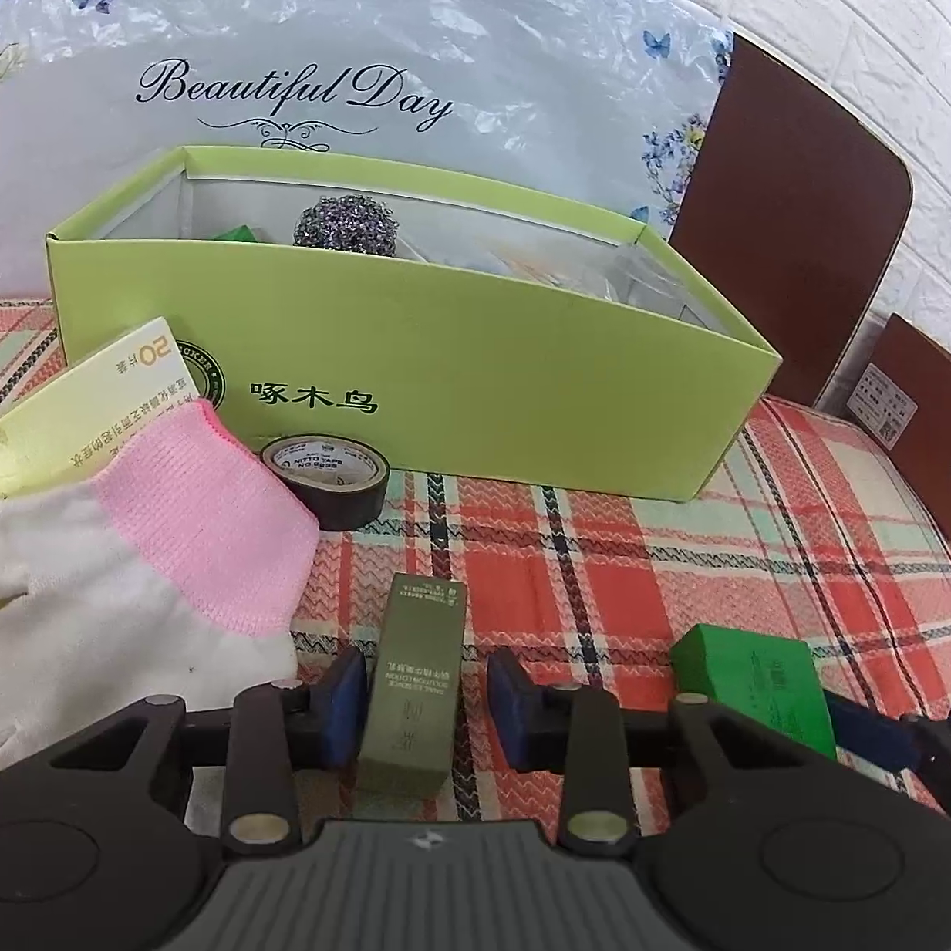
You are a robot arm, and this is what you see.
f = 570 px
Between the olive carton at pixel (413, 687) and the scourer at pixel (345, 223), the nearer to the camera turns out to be the olive carton.
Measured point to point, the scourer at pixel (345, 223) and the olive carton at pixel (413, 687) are 0.173 metres apart.
